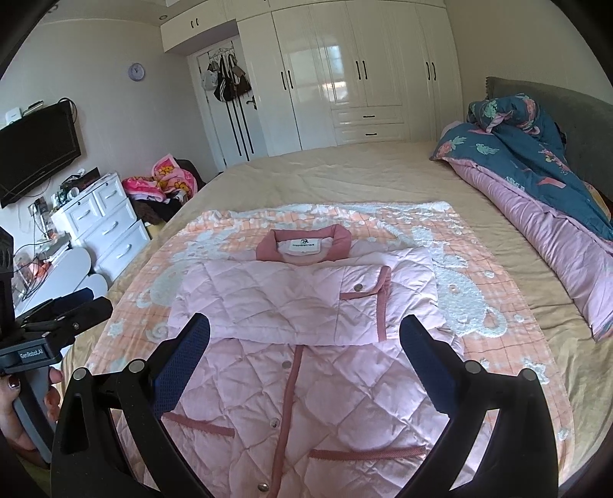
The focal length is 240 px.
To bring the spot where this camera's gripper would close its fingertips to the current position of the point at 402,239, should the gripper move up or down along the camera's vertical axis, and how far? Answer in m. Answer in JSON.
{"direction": "up", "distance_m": 0.066}

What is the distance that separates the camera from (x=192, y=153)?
2.625 metres

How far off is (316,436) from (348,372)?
106mm

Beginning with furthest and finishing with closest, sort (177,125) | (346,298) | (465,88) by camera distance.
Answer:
(177,125), (465,88), (346,298)

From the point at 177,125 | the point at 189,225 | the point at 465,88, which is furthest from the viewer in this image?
the point at 177,125

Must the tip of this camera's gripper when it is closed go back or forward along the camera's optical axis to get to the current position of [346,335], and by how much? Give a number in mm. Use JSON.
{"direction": "forward", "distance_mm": 191}

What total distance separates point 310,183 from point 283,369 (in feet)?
2.772

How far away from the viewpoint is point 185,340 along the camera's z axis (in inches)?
3.28

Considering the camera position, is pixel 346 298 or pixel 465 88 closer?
pixel 346 298

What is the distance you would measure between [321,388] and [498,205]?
2.576 ft

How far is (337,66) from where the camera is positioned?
6.108ft

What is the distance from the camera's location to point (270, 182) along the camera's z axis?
1122 mm

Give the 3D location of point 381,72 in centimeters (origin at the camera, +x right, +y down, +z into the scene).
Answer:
(79.4, -187.5, 183.8)

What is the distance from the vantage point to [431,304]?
0.339 meters

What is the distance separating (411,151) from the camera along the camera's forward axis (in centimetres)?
128.0

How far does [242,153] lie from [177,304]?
10.225 feet

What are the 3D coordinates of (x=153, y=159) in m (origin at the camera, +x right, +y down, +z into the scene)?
(-1.567, -0.955, 1.921)

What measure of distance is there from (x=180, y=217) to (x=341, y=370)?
990 millimetres

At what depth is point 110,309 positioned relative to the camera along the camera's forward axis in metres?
0.134

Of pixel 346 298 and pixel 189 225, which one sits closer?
pixel 346 298

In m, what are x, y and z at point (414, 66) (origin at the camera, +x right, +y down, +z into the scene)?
(1.163, -1.974, 1.714)

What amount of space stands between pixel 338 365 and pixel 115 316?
616 millimetres

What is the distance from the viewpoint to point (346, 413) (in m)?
0.250

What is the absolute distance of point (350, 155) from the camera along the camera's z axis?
133.1 centimetres

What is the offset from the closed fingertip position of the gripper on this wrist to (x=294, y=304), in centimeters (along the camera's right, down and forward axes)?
(-1.9, 5.1, 25.0)

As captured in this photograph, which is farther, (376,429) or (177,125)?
(177,125)

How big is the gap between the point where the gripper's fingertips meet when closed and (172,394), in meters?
0.083
